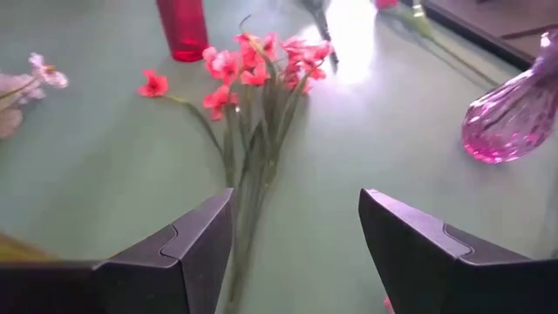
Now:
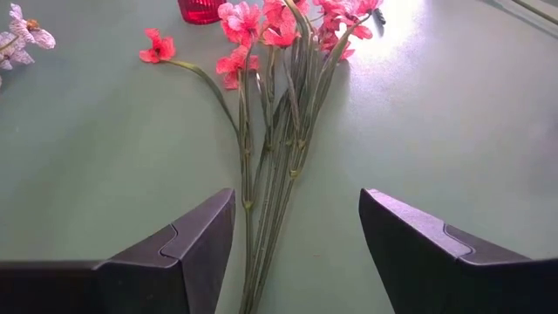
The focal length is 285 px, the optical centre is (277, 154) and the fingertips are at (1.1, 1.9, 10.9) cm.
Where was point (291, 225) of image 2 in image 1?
[267, 227]
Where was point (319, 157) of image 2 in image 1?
[287, 174]
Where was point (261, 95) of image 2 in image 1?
[241, 124]
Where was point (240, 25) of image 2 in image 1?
[222, 68]
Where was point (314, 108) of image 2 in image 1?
[282, 135]
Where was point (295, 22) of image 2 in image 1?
[265, 65]
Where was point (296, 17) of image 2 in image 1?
[266, 62]
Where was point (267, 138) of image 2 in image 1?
[245, 159]
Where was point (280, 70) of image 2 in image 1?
[254, 105]
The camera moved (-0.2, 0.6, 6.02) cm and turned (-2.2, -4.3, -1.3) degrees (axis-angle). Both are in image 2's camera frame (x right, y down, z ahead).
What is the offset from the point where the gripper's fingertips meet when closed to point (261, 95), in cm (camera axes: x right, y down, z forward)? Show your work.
Match in image 1: (241, 124)
Lens distortion: small
With the camera's turn undone = (241, 124) rotated by (2.2, 4.3, 1.3) degrees = (263, 113)
Parallax in y = 113 − 95 = 18 px
Pixels from centre = 113 − 154 = -41 px
Depth = (focal length × move down − pixels from centre × move ahead) ÷ parallax = (285 × 0.6 − (-41) × 6.02) ÷ 18 = (171 − (-246.82)) ÷ 18 = 417.82 ÷ 18 = 23.2 cm
Right of the camera = (x − centre x) × depth ÷ focal length = (261 − 277) × 23.2 ÷ 285 = -1.3 cm
Down from the camera = (y − centre y) × depth ÷ focal length = (95 − 154) × 23.2 ÷ 285 = -4.8 cm
Offset = (right, down, depth) − fingertips = (-1.3, -4.8, 23.2) − (1.1, 1.9, 10.9) = (-2.4, -6.7, 12.3) cm
Would the fingertips close on that exact spot? no
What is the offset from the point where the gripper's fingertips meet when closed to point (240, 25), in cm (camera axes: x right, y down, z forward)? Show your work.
Match in image 1: (222, 68)
Lens distortion: small
With the camera's turn undone = (222, 68) rotated by (2.2, 4.3, 1.3) degrees = (245, 56)
Parallax in y = 56 − 25 = 31 px
Pixels from centre = 56 − 154 = -98 px
Depth = (focal length × move down − pixels from centre × move ahead) ÷ parallax = (285 × 0.6 − (-98) × 6.02) ÷ 31 = (171 − (-589.96)) ÷ 31 = 760.96 ÷ 31 = 24.5 cm
Right of the camera = (x − centre x) × depth ÷ focal length = (240 − 277) × 24.5 ÷ 285 = -3.2 cm
Down from the camera = (y − centre y) × depth ÷ focal length = (25 − 154) × 24.5 ÷ 285 = -11.1 cm
Offset = (right, down, depth) − fingertips = (-3.2, -11.1, 24.5) − (1.1, 1.9, 10.9) = (-4.3, -13.0, 13.6) cm
Would the fingertips close on that exact spot? no
